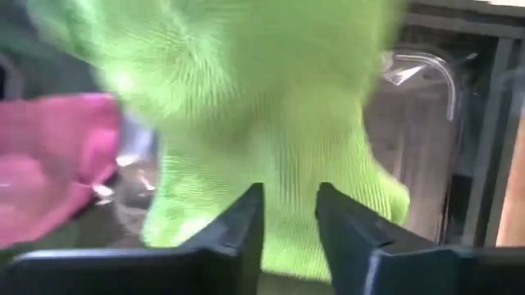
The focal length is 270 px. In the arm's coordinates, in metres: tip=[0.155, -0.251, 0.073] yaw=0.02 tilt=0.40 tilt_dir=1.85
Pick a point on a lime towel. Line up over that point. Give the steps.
Lime towel: at (271, 123)
Spot straight below the gripper: (293, 185)
Gap right in the picture ~ -0.010 m
Gap up in the picture ~ 0.031 m
Picture right, in the arm's axes = (cos(yaw), sin(yaw)) = (cos(0.02), sin(0.02)) = (1.000, 0.020)
Picture up, in the arm's axes = (-sin(yaw), cos(yaw)) = (-0.020, 1.000)
Move = gap right * picture right + gap up * picture up = -0.010 * (1.000, 0.020) + 0.031 * (-0.020, 1.000) = (-0.011, 0.031) m
New position = tip + move = (0.155, -0.251) + (-0.011, 0.031) = (0.144, -0.220) m
Distance to move = sqrt((-0.011)**2 + 0.031**2) = 0.033 m
Already lined up (within 0.02 m)? 0.033 >= 0.02, so no
